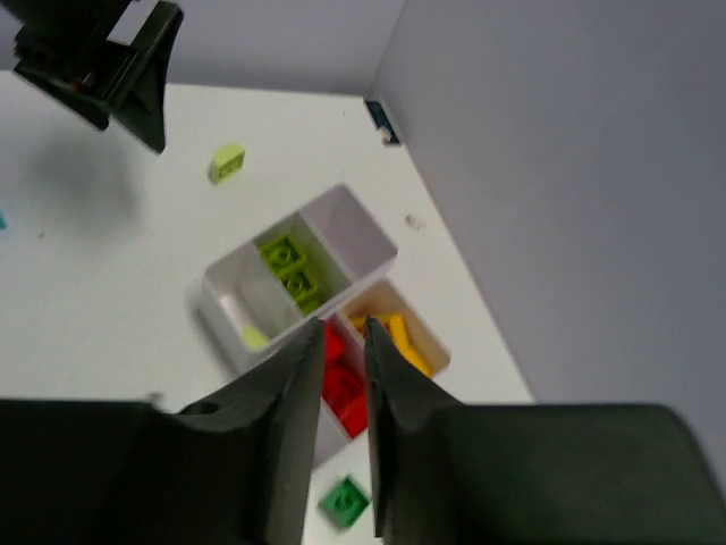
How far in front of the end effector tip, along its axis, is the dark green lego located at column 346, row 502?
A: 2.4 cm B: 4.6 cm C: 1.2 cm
C: 1.2 cm
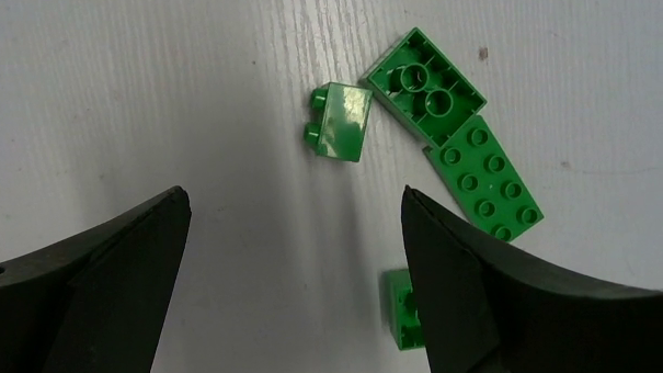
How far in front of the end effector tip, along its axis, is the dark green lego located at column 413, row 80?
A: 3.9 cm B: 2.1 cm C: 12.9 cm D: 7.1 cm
D: 7.1 cm
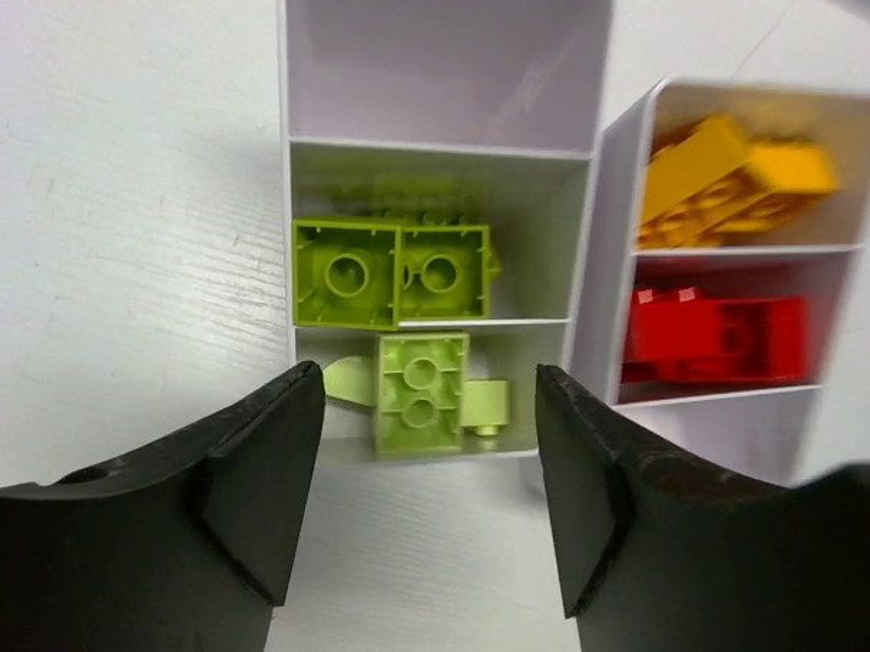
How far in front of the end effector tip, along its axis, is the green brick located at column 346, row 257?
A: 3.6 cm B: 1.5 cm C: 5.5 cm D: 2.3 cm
A: 3.6 cm
